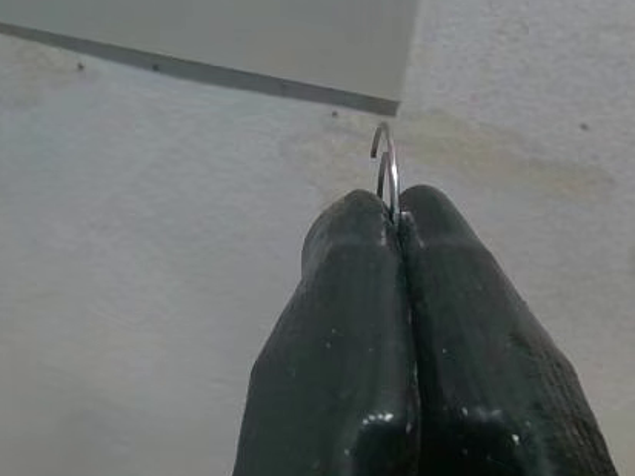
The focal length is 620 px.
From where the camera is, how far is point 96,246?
1.420 ft

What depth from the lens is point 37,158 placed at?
41.7 cm

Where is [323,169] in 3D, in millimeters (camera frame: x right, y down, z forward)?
(4, -41, 367)

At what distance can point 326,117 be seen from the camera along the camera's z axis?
354mm

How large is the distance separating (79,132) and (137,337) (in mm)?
150

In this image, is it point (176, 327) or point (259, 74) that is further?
point (176, 327)

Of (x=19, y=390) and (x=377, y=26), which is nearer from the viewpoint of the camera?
(x=377, y=26)

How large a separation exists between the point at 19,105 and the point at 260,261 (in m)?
0.189

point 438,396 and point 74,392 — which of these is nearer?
point 438,396

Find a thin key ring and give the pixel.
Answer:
(386, 165)

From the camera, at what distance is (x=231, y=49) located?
351 mm

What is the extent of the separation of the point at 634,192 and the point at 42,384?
0.439m

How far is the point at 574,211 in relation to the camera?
0.340 m

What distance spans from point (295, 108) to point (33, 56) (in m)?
0.174

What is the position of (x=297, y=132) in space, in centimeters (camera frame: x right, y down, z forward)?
(-1.2, -6.2, 36.2)

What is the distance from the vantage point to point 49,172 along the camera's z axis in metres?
0.419

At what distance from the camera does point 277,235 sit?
39.3 centimetres

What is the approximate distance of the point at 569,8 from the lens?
300 mm
